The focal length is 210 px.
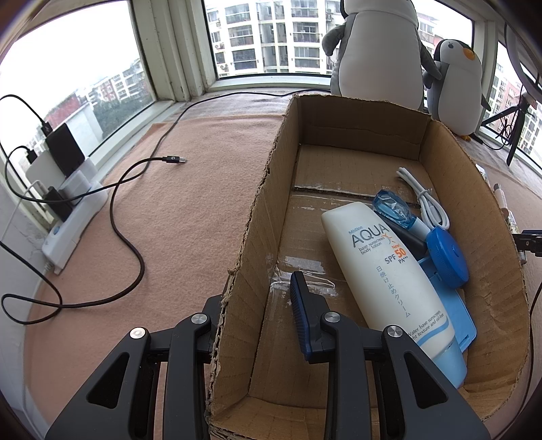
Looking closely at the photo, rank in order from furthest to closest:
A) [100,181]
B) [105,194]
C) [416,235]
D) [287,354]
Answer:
1. [100,181]
2. [105,194]
3. [416,235]
4. [287,354]

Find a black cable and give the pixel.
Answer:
(132,246)

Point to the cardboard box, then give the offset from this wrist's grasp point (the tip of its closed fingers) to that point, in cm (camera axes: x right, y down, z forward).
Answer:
(257, 217), offset (-0.4, -3.9, -3.3)

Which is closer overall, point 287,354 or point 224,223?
point 287,354

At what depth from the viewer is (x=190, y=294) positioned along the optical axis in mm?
136

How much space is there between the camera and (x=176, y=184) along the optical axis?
211 mm

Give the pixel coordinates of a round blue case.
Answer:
(447,257)

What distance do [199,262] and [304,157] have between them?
14.4 centimetres

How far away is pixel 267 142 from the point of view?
0.790 feet

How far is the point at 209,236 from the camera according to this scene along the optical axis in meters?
0.165

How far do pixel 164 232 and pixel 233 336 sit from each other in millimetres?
133

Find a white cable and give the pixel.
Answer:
[423, 200]

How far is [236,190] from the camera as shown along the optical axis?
0.194 meters

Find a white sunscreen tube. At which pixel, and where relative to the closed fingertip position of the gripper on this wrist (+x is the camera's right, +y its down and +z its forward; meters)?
[383, 267], offset (0.063, -0.012, -0.032)

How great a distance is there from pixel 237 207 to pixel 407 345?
0.159 meters

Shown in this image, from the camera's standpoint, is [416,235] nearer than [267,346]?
No

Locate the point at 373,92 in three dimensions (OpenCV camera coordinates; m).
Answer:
(0.170, -0.213, 0.252)

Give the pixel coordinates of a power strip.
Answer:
[75, 217]

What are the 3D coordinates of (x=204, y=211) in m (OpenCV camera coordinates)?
(-0.056, -0.012, 0.182)

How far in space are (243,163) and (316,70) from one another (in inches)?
13.90

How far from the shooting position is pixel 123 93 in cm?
28.6

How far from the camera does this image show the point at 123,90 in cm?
28.4

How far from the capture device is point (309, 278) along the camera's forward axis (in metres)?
0.132
